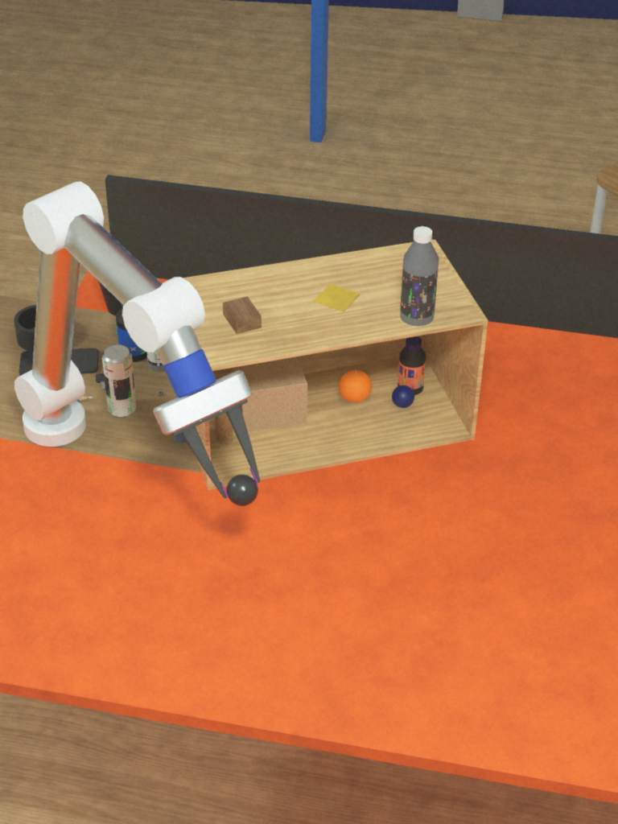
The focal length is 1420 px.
1. Which has the larger depth value, point (324, 251) or the tile located at (336, 297)?
Point (324, 251)
2. Compute the depth of the bottle located at (419, 280) in camera coordinates. No need to be exact. Spell it out.
Eight feet
3. What depth would a depth sensor at the camera report for point (24, 321)? No need to be exact. Spell it out.
Nine feet
4. Find the depth of point (359, 125). No need to be exact. Spell it out.
Sixteen feet
